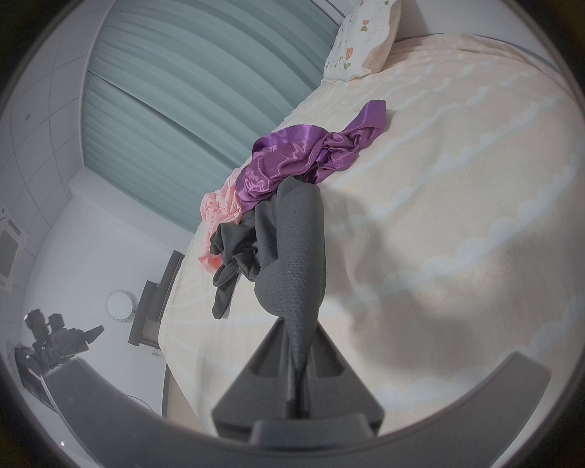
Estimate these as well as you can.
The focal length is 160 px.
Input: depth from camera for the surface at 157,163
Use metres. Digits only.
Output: 1.515
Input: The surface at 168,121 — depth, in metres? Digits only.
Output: 1.131
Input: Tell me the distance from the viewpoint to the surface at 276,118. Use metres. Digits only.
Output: 1.202
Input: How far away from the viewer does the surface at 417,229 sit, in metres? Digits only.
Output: 0.107
